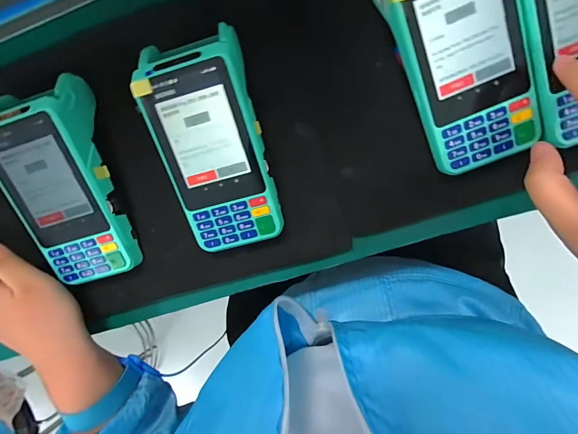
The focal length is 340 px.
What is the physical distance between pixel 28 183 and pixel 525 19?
376mm

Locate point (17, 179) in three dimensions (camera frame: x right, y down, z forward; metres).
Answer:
(-0.211, -0.029, 0.274)

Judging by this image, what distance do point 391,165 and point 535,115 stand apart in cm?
10.6

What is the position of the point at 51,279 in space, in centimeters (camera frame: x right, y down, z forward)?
(-20.8, 5.5, 30.8)

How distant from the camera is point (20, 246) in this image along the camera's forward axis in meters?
0.294

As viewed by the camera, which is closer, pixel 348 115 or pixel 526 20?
pixel 526 20

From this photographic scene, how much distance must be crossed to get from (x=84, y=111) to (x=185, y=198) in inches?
4.46

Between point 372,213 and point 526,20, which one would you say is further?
point 372,213

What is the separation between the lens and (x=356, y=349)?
20.9cm

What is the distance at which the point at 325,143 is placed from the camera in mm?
293

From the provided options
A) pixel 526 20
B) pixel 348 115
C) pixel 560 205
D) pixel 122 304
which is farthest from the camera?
pixel 122 304

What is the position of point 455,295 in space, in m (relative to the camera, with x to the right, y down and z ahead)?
(0.165, 0.078, 0.334)

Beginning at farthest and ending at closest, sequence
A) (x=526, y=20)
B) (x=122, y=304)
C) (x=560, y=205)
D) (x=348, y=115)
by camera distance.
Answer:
(x=122, y=304) > (x=348, y=115) > (x=526, y=20) > (x=560, y=205)

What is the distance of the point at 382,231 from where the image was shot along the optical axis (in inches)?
11.69

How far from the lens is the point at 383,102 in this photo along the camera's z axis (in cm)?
28.8

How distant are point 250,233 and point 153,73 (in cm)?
13.6

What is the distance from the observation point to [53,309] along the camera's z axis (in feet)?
1.004

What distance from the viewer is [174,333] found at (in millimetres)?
1205

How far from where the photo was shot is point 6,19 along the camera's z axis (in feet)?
1.058

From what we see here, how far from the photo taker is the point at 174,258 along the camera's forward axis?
0.322m

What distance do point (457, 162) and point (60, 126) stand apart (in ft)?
0.973

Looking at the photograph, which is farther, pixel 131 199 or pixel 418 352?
pixel 131 199

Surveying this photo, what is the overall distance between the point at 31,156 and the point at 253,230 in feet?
0.589
